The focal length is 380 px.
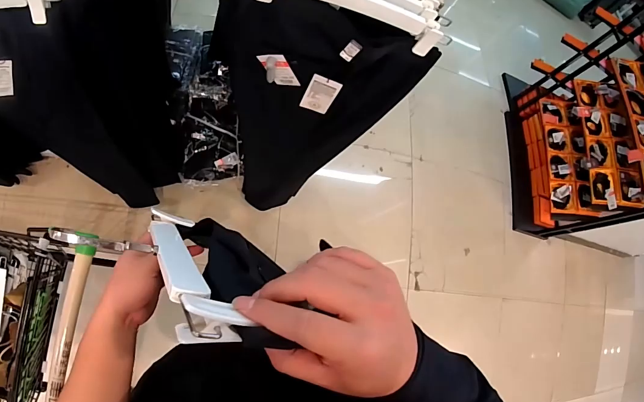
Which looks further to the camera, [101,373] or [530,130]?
[530,130]

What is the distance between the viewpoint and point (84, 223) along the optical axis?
1.28 meters

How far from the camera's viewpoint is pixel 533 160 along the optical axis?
198.1 cm

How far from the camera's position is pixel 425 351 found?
0.28 m

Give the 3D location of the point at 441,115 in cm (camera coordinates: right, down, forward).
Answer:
(67.3, -47.8, 195.8)

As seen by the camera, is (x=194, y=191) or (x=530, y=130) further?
(x=530, y=130)

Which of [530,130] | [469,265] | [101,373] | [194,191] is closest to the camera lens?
[101,373]

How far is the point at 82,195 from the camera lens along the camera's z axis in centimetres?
135.5

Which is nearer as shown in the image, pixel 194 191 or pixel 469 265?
pixel 194 191

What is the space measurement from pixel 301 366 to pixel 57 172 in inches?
64.18

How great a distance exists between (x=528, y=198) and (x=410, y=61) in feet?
5.80

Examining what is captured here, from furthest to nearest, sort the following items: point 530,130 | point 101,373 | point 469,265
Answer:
1. point 530,130
2. point 469,265
3. point 101,373

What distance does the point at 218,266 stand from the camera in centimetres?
34.0

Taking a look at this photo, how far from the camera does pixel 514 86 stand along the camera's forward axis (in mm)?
2177

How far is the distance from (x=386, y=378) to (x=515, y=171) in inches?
83.66

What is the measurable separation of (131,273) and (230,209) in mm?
1109

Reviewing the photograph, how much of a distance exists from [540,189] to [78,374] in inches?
90.49

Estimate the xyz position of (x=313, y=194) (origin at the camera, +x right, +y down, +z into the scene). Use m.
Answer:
(-0.036, -0.028, 1.609)

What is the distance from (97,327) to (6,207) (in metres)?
1.43

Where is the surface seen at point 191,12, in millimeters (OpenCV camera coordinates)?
(-630, -1038, 1744)

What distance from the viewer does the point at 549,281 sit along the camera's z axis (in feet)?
6.25

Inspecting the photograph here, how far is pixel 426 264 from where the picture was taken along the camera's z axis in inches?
67.11

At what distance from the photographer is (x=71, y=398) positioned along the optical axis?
0.30 meters
